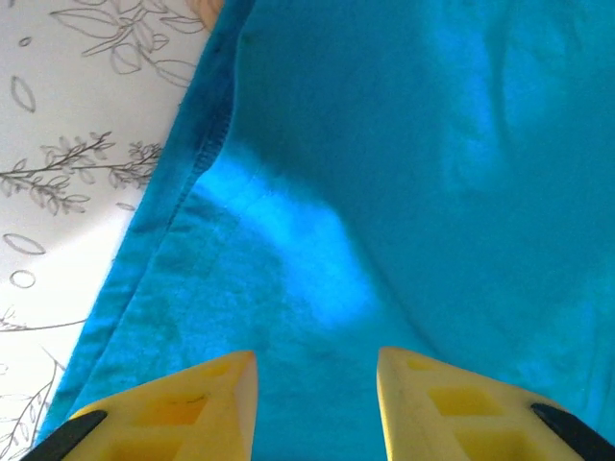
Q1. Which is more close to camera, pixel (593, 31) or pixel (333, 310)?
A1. Pixel (333, 310)

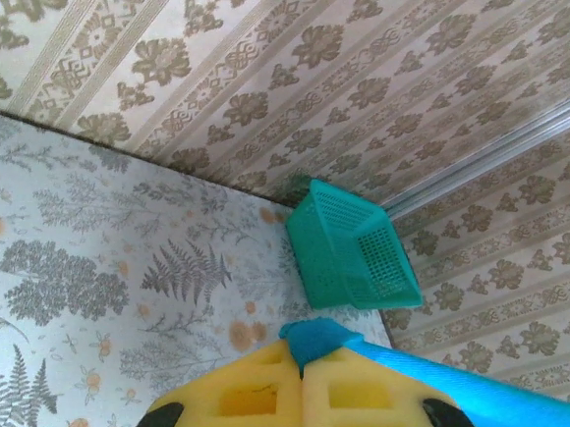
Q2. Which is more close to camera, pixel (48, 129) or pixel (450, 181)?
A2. Pixel (48, 129)

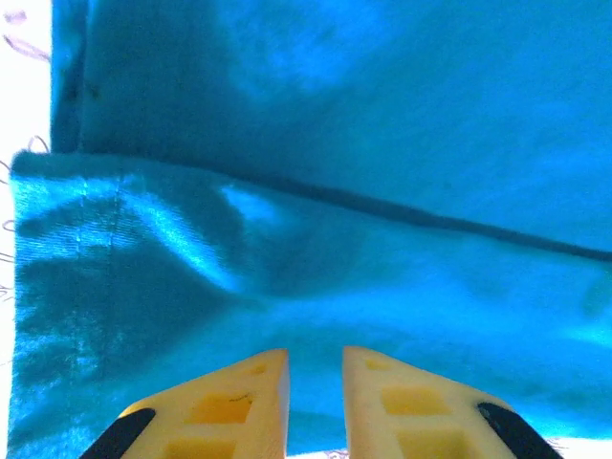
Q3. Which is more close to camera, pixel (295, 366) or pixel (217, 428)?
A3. Pixel (217, 428)

